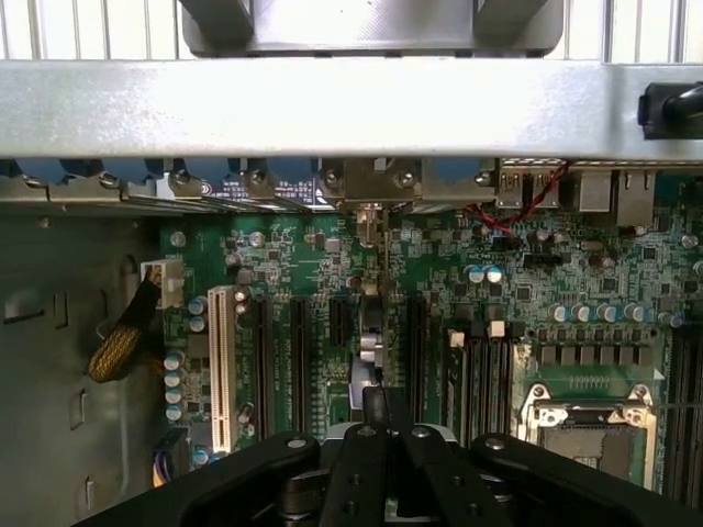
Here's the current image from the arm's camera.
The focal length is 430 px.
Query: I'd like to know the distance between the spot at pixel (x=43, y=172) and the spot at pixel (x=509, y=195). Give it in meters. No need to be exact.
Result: 0.18 metres
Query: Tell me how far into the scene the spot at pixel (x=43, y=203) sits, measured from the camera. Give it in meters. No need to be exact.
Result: 0.12 metres
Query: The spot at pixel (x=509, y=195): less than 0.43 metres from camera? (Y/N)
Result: Y
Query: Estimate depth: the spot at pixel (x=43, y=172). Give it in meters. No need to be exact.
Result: 0.11 metres
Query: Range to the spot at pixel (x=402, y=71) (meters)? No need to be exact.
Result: 0.07 metres
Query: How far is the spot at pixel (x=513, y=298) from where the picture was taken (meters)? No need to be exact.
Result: 0.23 metres
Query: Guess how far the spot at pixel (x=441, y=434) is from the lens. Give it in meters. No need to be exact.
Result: 0.11 metres
